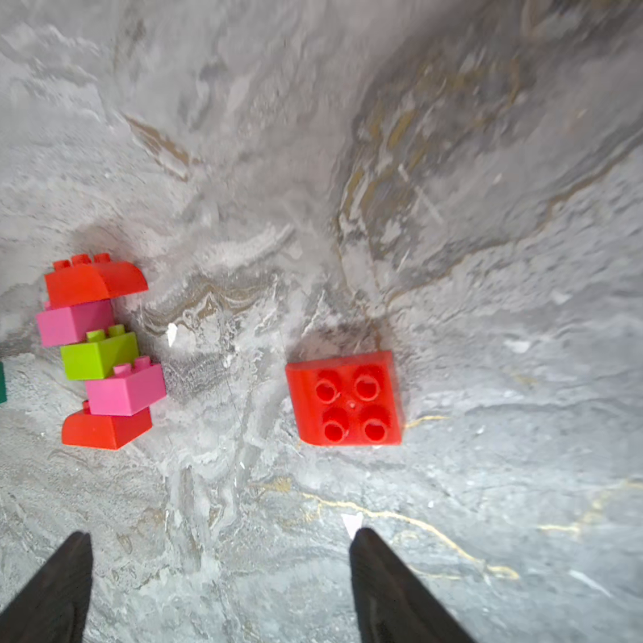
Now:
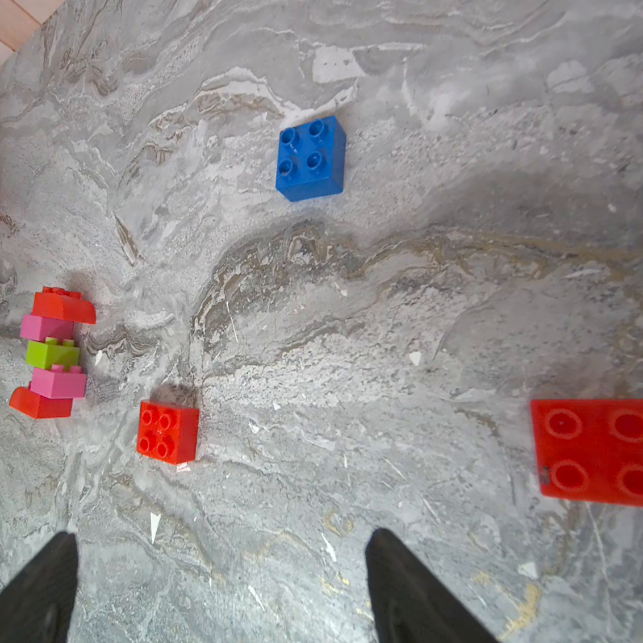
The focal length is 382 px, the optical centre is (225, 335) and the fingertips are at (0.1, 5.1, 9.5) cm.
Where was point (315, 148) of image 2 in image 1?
out of view
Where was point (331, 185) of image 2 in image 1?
out of view
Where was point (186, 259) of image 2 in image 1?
[289, 130]
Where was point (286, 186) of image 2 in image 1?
out of view
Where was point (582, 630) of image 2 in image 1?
out of view
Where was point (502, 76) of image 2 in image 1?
out of view
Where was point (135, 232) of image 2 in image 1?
[172, 127]
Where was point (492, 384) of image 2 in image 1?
out of view
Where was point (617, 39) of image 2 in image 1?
out of view
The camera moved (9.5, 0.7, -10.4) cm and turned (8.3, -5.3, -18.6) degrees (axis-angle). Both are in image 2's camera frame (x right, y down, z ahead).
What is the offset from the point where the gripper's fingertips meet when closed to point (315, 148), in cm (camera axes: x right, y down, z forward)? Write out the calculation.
Match in image 1: out of view, so can't triangulate
Estimated depth ≈ 20.5 cm
Right of the camera ≈ 4.8 cm
Down from the camera ≈ -9.4 cm
From the fingertips = (right, down, depth) - fingertips = (4.8, -9.4, 20.5) - (0.1, 5.1, 9.5) = (4.7, -14.5, 11.0) cm
If I closed now, would that point be between the fingertips? no
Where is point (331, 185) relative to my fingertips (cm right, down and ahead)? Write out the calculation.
Match in image 1: out of view, so can't triangulate
Estimated depth ≈ 20.6 cm
Right of the camera ≈ 5.7 cm
Down from the camera ≈ -7.6 cm
From the fingertips = (right, down, depth) - fingertips = (5.7, -7.6, 20.6) - (0.1, 5.1, 9.5) = (5.6, -12.7, 11.1) cm
If I closed now, would that point be between the fingertips? no
